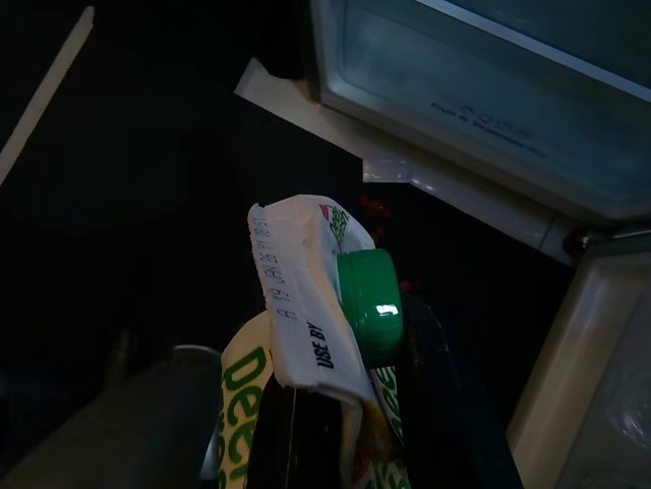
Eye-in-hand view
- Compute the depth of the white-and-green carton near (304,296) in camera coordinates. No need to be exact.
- 74 mm
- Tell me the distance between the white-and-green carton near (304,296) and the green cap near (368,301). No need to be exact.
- 15 mm
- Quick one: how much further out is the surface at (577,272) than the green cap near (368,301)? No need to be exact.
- 503 mm
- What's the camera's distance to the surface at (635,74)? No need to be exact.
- 357 mm
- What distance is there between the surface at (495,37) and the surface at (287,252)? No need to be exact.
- 396 mm
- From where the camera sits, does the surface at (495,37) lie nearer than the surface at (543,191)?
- yes
